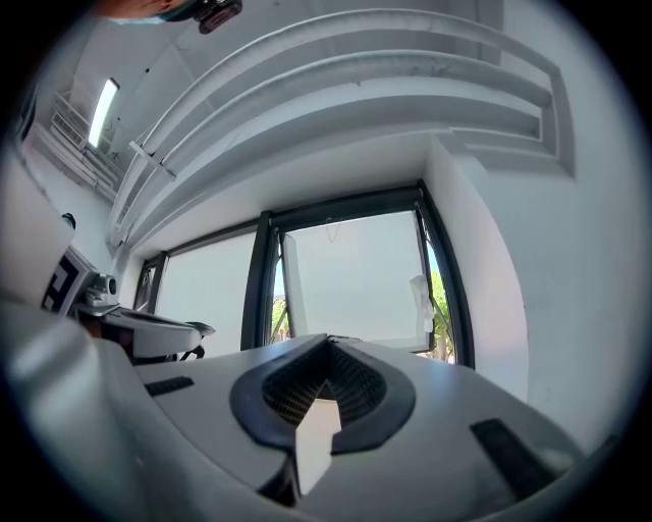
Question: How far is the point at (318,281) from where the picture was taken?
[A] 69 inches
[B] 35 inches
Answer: B

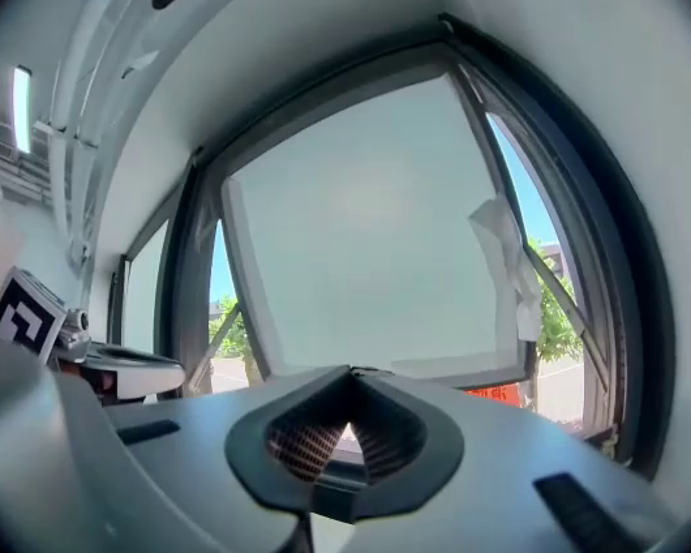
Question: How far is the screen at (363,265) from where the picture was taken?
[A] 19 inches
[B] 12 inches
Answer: A

